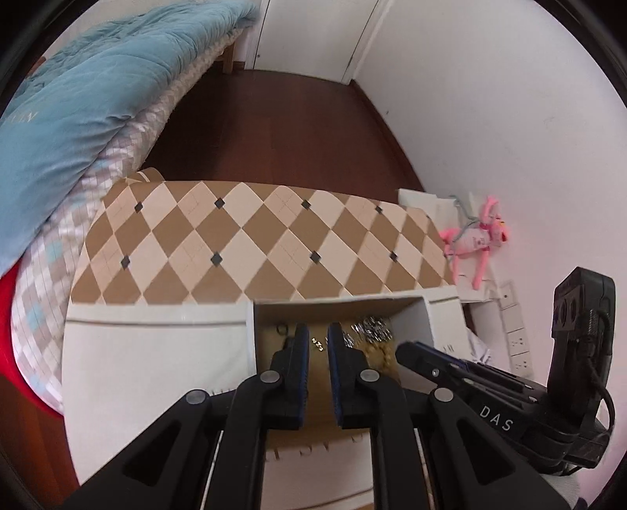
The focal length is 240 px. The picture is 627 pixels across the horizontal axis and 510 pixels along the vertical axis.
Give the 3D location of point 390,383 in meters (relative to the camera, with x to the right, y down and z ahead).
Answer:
(0.026, 0.040, 0.073)

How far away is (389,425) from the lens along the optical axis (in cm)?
5.4

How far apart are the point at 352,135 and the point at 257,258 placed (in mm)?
1322

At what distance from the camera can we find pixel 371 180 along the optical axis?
1.139 m

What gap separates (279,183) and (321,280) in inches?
30.27

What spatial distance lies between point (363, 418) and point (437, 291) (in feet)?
1.068

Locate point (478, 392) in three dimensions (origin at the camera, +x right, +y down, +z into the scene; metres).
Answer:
(0.090, 0.070, 0.097)

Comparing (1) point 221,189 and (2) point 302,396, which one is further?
(1) point 221,189

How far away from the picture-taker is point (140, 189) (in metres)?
0.269

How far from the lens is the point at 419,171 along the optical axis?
111.6 cm

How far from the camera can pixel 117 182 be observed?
0.870 ft

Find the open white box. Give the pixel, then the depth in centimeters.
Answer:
(427, 314), 22.8 centimeters

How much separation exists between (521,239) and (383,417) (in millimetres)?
887

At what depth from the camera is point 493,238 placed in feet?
2.132

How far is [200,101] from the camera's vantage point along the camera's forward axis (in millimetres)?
1101

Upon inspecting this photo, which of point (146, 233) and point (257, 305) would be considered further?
point (146, 233)

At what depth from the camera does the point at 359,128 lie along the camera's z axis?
53.91 inches

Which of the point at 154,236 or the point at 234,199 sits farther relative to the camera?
the point at 234,199
